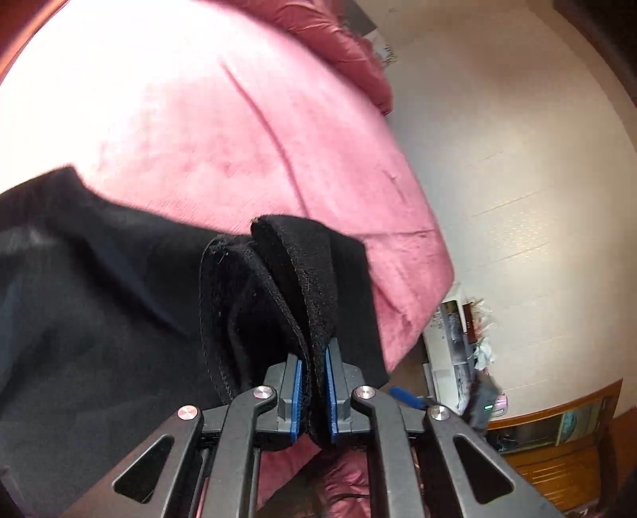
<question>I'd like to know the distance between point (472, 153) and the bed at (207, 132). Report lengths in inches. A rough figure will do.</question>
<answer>73 inches.</answer>
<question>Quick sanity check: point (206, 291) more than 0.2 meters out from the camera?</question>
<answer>No.</answer>
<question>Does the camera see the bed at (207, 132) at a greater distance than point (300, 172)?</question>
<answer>No.</answer>
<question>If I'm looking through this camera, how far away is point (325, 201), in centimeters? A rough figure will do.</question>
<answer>37 centimeters.</answer>
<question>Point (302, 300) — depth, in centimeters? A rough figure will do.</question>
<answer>10 centimeters.</answer>
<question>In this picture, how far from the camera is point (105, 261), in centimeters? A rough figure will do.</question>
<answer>12 centimeters.</answer>
